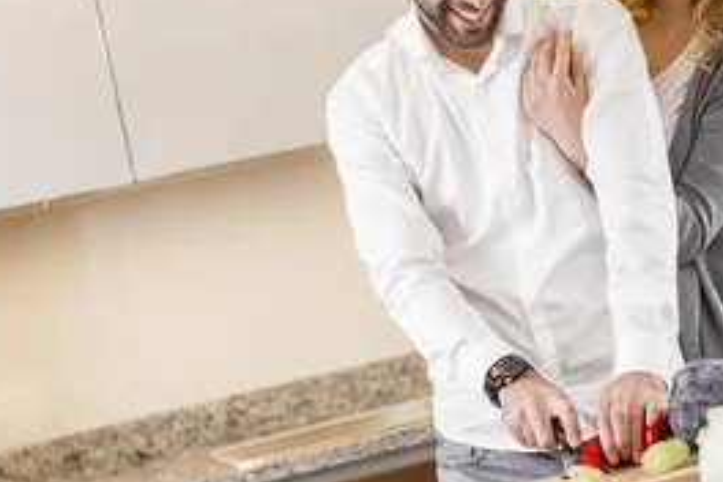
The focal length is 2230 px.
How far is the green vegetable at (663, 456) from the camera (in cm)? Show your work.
Endpoints: (639, 464), (691, 449)
Actual size ≈ 5.3 cm
Size in pixels = √((691 − 639)² + (464 − 449)²) = 54 px
Depth = focal length × actual size ÷ size in pixels = 2230 × 5.3 ÷ 54 = 218.9 cm
